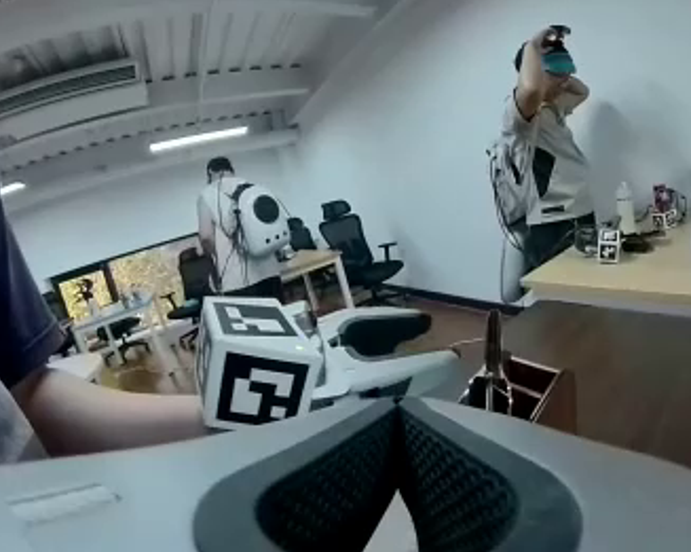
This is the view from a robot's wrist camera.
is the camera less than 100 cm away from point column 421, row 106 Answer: nope
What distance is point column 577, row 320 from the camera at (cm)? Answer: approx. 59.1 cm
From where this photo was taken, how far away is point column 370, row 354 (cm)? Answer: approx. 29.4 cm
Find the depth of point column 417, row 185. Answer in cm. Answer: approx. 245.7 cm
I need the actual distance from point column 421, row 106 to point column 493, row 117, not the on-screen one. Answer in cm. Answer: approx. 65.4 cm
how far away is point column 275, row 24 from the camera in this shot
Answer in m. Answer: approx. 2.363 m
